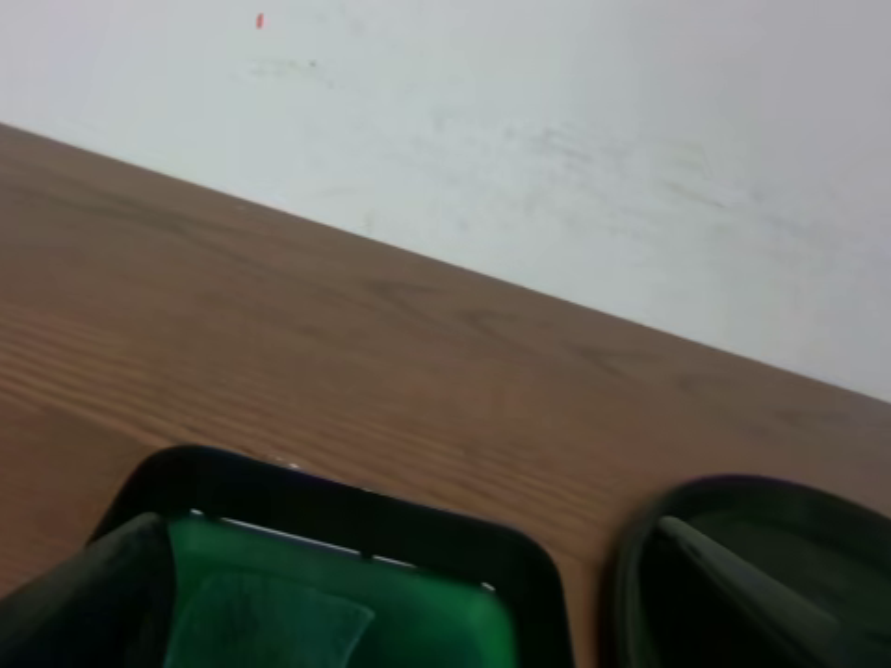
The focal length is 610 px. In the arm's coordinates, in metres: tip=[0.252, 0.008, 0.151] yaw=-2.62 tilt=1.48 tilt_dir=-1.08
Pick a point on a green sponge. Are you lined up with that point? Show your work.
Green sponge: at (258, 622)
Spot straight below the gripper: below the image
Offset right in the image ~ -0.015 m
Offset up in the image ~ 0.072 m
Image right, in the arm's axes = (cos(yaw), sin(yaw)) = (cos(-2.62), sin(-2.62)) = (-0.867, -0.498)
Image up, in the arm's axes = (-sin(yaw), cos(yaw)) = (0.498, -0.867)
Move = offset right * image right + offset up * image up = -0.015 * (-0.867, -0.498) + 0.072 * (0.498, -0.867) = (0.049, -0.055) m
New position = tip + move = (0.252, 0.008) + (0.049, -0.055) = (0.301, -0.047) m
Length of the move = sqrt(0.049**2 + (-0.055)**2) = 0.074 m
Lined up (within 0.02 m)? 0.074 >= 0.02, so no
